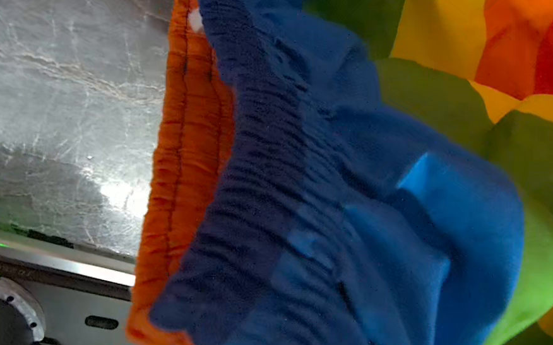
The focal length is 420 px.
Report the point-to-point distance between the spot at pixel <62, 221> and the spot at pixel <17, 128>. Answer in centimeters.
4.7 centimeters

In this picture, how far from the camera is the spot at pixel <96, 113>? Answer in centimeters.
24.0 centimeters

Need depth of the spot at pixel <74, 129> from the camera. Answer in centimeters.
24.0 centimeters

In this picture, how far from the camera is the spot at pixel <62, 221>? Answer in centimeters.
25.3 centimeters

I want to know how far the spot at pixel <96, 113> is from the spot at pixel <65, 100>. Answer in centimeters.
1.3 centimeters

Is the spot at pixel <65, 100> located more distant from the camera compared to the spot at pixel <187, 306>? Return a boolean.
True

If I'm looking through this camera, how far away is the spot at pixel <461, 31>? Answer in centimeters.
24.6 centimeters

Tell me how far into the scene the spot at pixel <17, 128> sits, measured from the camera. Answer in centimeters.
23.5 centimeters

